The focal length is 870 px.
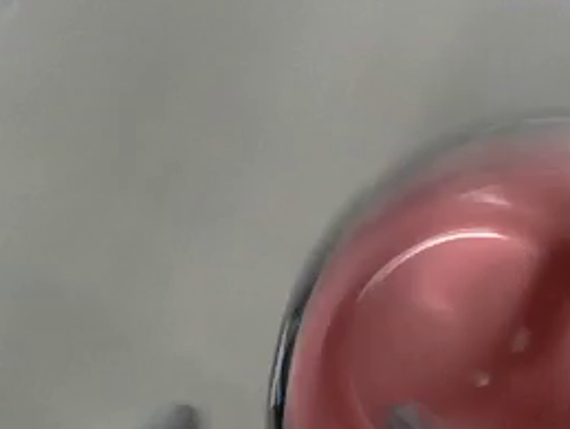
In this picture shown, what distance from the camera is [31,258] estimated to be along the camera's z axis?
255 millimetres

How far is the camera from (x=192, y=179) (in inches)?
9.99

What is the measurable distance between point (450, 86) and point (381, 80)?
2.0cm

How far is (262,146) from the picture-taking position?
0.253 metres

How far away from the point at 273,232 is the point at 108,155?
5.3cm

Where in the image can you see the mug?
[555, 368]

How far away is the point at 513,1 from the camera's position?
25.1cm

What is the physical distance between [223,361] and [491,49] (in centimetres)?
11.8

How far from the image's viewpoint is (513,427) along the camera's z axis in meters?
0.195

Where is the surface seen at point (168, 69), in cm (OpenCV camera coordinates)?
(-3.4, -4.2, 25.8)

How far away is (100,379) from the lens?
250 mm

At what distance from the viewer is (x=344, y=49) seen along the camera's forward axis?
0.254 metres

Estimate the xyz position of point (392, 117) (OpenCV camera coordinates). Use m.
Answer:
(0.031, -0.027, 0.251)

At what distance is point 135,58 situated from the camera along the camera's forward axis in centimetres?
25.9

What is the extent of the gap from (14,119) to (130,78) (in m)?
0.037
